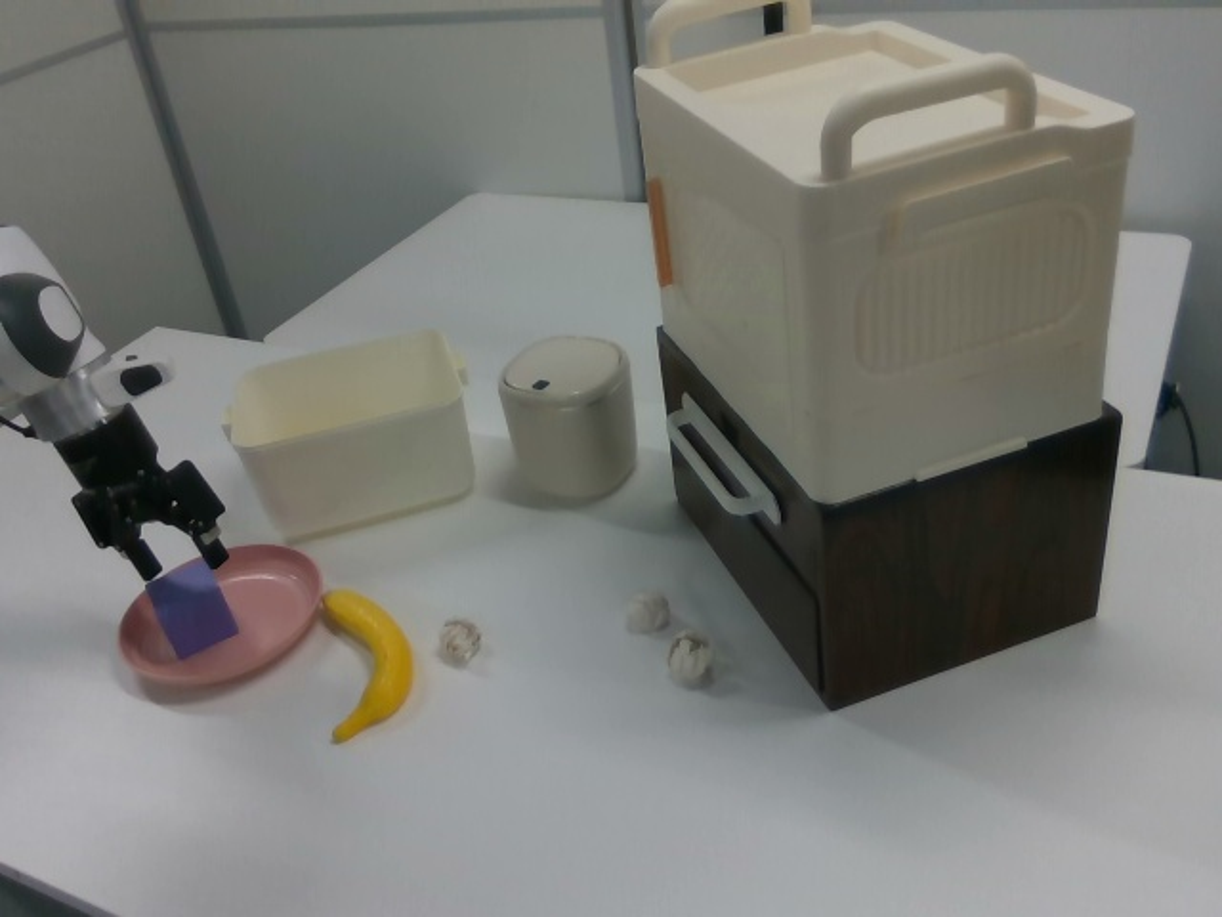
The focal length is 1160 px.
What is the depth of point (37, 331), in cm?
90.0
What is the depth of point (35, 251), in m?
0.986
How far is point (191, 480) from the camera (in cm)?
104.8
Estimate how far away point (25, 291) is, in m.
0.904
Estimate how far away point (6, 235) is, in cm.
96.1
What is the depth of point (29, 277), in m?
0.927
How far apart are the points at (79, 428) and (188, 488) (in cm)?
10.4
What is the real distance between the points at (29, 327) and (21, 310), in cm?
1.4
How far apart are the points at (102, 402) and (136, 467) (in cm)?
6.6
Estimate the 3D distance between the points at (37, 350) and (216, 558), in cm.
26.2
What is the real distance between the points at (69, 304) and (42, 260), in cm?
5.9
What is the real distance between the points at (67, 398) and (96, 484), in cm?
8.4
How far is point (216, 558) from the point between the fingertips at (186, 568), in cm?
5.4
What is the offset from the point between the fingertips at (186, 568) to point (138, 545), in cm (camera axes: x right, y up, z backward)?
-4.9, 2.1, -0.9
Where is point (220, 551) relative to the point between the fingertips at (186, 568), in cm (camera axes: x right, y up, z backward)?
4.3, 1.9, 3.0
